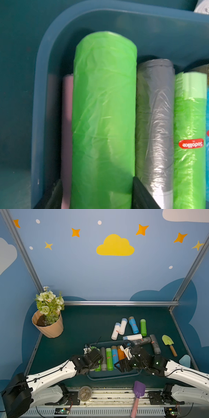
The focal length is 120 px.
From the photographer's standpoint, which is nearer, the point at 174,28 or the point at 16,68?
the point at 174,28

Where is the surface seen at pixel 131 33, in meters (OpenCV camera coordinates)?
(0.023, -0.059, 0.115)

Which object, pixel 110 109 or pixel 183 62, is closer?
pixel 110 109

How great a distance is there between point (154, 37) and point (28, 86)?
5.66 inches

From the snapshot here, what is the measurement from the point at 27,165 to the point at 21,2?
18.0 centimetres

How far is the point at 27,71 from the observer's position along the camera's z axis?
0.142m

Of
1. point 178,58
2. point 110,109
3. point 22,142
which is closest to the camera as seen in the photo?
point 110,109

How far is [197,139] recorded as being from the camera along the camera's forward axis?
13.7 centimetres

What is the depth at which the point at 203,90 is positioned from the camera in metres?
0.142

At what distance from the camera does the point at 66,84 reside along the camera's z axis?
0.112m

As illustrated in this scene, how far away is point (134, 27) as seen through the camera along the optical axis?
10.9cm

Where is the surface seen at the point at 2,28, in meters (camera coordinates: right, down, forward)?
(-0.118, -0.082, 0.138)

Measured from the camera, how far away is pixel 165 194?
0.409 feet

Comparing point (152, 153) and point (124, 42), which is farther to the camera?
point (152, 153)

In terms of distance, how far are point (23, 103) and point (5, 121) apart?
0.089 feet

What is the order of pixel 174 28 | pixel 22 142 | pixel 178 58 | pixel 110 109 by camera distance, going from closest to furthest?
pixel 110 109, pixel 174 28, pixel 22 142, pixel 178 58

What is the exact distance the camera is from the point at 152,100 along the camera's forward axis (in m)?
0.129

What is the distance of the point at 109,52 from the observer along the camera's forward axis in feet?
0.263

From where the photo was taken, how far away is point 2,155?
0.421 feet

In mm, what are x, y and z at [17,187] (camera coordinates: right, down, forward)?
(-101, 89, 130)

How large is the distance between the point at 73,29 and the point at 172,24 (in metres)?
0.081

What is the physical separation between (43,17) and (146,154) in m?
0.189

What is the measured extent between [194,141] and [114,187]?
4.27 inches
